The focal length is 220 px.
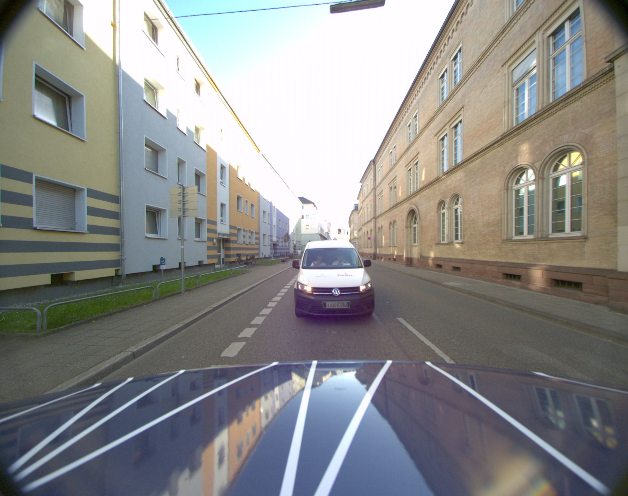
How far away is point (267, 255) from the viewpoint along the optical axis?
26715mm

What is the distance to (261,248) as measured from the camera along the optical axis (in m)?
24.6

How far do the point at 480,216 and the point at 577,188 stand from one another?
3574mm

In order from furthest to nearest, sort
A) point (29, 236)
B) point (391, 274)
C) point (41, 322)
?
point (391, 274), point (29, 236), point (41, 322)

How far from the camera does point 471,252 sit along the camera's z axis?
10715 millimetres

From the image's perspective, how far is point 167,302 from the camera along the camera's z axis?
658 centimetres

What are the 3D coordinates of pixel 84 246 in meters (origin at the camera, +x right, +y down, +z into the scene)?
(-6.97, -0.11, 6.66)

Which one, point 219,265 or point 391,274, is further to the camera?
point 219,265

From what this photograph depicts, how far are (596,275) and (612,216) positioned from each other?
1504 millimetres

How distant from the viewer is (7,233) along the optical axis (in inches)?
195

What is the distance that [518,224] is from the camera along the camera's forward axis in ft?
28.0

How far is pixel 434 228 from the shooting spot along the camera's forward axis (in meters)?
14.4

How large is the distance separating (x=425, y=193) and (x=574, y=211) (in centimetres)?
953

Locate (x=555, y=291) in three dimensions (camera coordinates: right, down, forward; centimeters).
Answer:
(746, 128, 684)

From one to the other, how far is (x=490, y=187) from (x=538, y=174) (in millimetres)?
2123

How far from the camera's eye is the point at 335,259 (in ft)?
21.4

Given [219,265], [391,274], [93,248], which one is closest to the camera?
[93,248]

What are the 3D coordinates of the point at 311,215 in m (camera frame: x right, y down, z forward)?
(-1.14, -10.48, 66.27)

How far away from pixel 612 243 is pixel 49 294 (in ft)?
47.6

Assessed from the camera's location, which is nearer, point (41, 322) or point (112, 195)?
point (41, 322)

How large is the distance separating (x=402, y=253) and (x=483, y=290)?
12180mm

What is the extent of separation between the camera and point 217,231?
15045mm

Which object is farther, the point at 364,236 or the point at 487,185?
the point at 364,236
